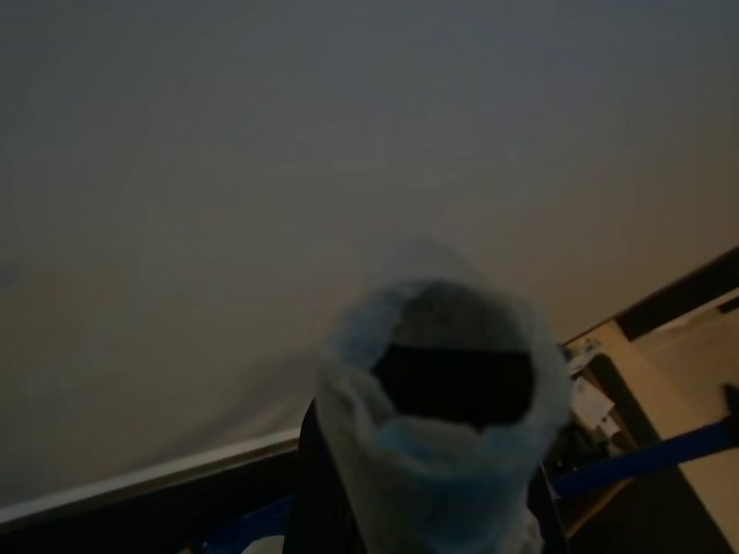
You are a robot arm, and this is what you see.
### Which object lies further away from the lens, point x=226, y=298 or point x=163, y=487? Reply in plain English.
It's point x=163, y=487.

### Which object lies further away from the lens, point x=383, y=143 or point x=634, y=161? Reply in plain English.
It's point x=634, y=161.

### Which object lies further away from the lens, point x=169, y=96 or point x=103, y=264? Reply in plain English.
It's point x=103, y=264.

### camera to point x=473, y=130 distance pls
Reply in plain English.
Roughly 27.1 centimeters.

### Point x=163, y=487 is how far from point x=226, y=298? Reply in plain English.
They're about 44.7 centimeters apart.

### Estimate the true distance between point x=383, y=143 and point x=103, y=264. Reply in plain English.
~16.1 centimeters

